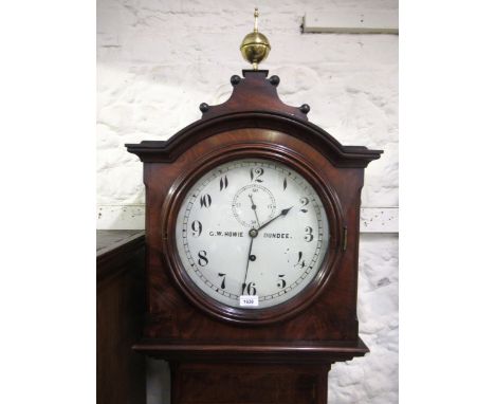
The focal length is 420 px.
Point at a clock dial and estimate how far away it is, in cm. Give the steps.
Position in the image: (252, 233)
Opposite edges: (176, 239), (328, 227)
Span in the image = sqrt((328 - 176)^2 + (239 - 227)^2) = 152 px
Real span ≈ 31.2 cm
Depth = focal length * real span / span in the image = 420 * 31.2 / 152 = 86.2 cm
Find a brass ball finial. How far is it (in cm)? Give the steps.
Position in the image: (255, 46)
Opposite edges: (254, 69), (256, 8)
Span in the image = sqrt((256 - 254)^2 + (69 - 8)^2) = 61 px
Real span ≈ 12.6 cm
Depth = focal length * real span / span in the image = 420 * 12.6 / 61 = 86.8 cm
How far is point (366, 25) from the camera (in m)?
1.203
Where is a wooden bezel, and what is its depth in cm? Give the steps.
Position in the image: (220, 307)
Opposite edges: (228, 322), (273, 144)
Span in the image = sqrt((273 - 228)^2 + (322 - 144)^2) = 184 px
Real span ≈ 36.5 cm
Depth = focal length * real span / span in the image = 420 * 36.5 / 184 = 83.3 cm
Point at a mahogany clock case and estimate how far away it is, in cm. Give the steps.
Position in the image: (242, 141)
Opposite edges: (246, 342), (261, 71)
Span in the image = sqrt((261 - 246)^2 + (342 - 71)^2) = 271 px
Real span ≈ 54.6 cm
Depth = focal length * real span / span in the image = 420 * 54.6 / 271 = 84.6 cm
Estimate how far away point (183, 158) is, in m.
0.850
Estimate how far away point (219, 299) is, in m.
0.858
